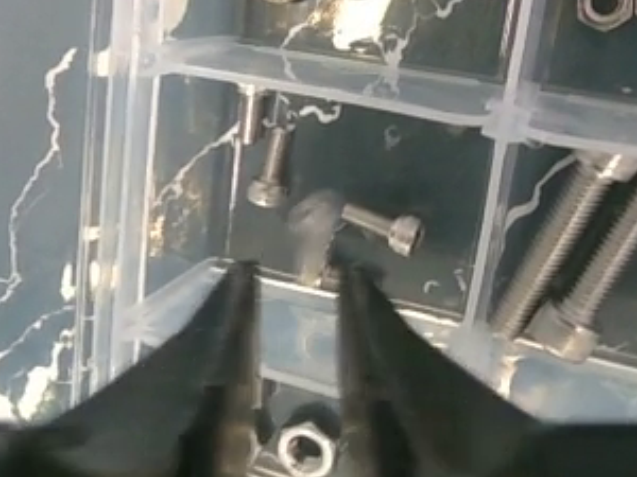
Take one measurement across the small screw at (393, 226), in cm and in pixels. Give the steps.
Real span ≈ 1.5 cm
Opposite edges: (359, 206), (417, 241)
Span in the image = √((417 - 359)² + (241 - 206)²) = 68 px
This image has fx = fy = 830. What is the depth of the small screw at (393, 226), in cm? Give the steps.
Depth = focal length × real span / span in the image = 830 × 1.5 / 68 = 18.3 cm
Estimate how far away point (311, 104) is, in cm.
17.9
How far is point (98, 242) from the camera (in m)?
0.205
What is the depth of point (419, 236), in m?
0.174
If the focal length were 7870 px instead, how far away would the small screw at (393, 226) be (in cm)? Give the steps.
Depth = focal length × real span / span in the image = 7870 × 1.5 / 68 = 173.6 cm
